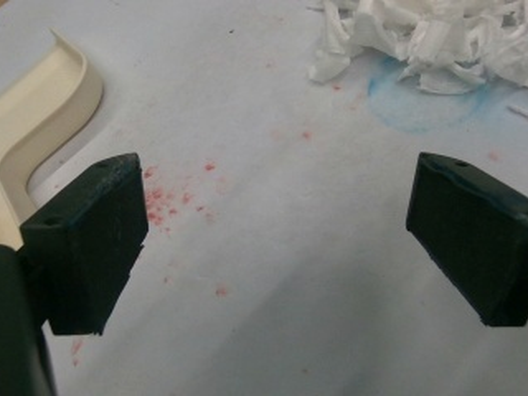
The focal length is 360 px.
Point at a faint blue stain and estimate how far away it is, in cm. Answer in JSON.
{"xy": [414, 111], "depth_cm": 14.7}
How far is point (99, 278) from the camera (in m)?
0.080
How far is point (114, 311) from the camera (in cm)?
14.2
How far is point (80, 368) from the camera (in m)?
0.134
